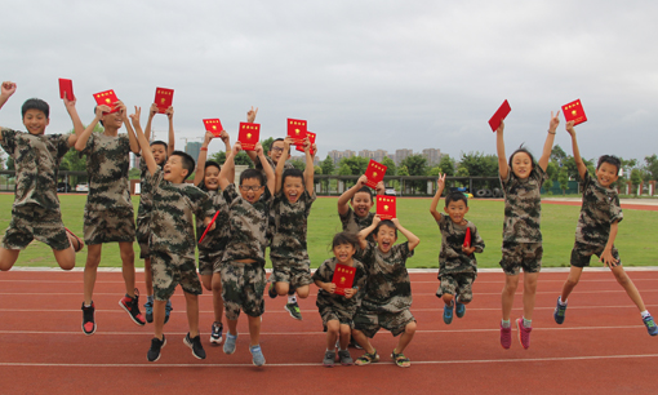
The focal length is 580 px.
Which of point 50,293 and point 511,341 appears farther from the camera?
point 50,293

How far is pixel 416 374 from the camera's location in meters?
5.10

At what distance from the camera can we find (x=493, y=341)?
635cm

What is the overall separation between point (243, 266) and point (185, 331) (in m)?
2.00

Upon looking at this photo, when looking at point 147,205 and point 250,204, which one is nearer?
point 250,204

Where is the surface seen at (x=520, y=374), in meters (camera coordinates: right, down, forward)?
(1.71, 1.59, 5.15)

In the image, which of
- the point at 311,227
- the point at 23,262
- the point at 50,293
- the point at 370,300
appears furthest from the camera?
the point at 311,227

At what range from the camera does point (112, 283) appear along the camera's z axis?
9585 millimetres

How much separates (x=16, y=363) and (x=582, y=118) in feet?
19.4

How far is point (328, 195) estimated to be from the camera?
65693 mm

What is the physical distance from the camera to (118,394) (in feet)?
14.6

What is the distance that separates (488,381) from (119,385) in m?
3.12

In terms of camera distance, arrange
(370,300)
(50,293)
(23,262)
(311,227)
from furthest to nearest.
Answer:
(311,227) → (23,262) → (50,293) → (370,300)

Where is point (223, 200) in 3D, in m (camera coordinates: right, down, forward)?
(-1.11, 0.04, 6.08)

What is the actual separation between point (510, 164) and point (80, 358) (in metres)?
4.67

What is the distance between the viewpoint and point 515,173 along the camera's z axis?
590 cm

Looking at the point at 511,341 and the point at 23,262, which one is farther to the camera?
the point at 23,262

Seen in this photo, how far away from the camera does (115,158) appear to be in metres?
5.79

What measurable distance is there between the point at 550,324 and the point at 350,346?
9.06 ft

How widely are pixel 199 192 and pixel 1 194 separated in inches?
2155

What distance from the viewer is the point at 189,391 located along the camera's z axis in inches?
180

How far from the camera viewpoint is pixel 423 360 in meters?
5.56

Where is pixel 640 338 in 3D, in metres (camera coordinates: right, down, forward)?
(3.50, 1.59, 6.52)
